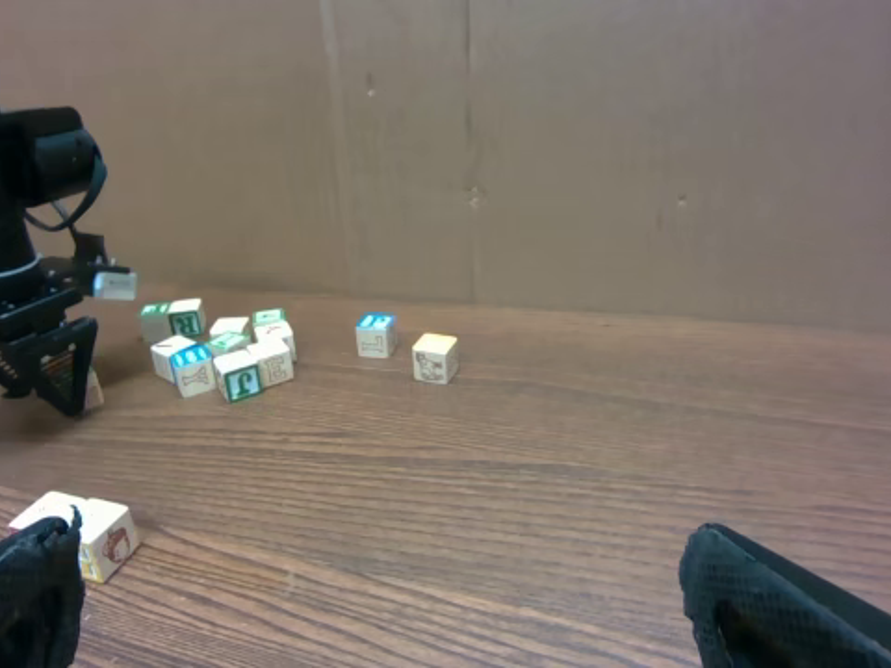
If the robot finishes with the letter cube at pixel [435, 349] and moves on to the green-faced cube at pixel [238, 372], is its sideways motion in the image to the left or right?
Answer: Left
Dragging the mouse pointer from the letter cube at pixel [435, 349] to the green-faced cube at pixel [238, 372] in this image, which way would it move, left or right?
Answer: Left
